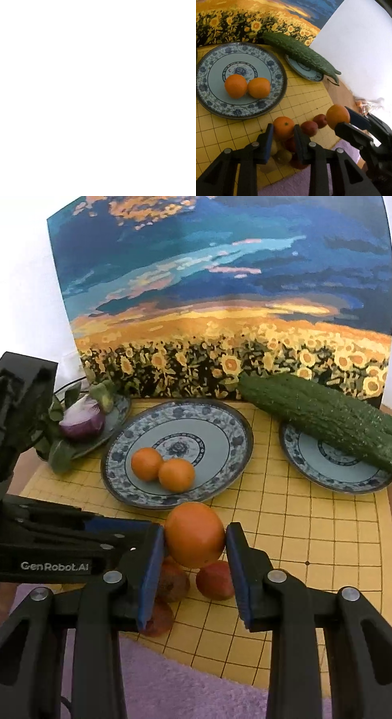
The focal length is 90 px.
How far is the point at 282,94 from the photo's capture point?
6.13 inches

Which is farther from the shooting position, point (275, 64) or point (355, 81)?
point (355, 81)

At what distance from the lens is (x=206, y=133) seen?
0.076 metres

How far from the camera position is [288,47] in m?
0.197

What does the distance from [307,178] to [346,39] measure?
17.87 inches

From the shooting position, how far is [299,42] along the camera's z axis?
0.231m

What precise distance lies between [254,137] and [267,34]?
8.47 inches

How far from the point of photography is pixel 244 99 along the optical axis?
0.127 m

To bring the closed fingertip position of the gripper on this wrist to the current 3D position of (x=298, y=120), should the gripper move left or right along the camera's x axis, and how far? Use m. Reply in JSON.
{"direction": "right", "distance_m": 0.027}

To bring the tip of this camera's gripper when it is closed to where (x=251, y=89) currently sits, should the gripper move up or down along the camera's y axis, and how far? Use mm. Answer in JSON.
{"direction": "up", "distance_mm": 54}

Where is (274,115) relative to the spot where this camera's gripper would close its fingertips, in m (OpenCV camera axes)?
(-0.016, -0.012, 0.023)

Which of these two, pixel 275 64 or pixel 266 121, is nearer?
pixel 266 121

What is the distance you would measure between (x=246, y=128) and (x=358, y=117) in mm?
161

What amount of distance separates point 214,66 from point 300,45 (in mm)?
206

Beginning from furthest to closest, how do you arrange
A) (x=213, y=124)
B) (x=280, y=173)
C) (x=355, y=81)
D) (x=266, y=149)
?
(x=355, y=81) → (x=280, y=173) → (x=213, y=124) → (x=266, y=149)

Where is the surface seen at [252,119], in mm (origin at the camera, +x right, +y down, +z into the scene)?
(-62, 32, 127)

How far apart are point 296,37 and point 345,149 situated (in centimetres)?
37.5

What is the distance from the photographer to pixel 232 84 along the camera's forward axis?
10.0 cm

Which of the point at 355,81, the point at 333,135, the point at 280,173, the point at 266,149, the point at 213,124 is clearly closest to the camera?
the point at 266,149

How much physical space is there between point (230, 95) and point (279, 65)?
0.121 m

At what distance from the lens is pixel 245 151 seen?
0.192ft

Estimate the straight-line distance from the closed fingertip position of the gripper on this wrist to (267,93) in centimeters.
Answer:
5.3

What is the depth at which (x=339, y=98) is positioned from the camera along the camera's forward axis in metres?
0.329

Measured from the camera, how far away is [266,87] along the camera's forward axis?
0.416 ft

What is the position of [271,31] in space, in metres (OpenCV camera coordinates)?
(-0.056, -0.188, 0.203)

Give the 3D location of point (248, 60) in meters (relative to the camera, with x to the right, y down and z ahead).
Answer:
(-0.092, -0.078, 0.163)

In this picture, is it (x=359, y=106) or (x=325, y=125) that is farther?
(x=359, y=106)
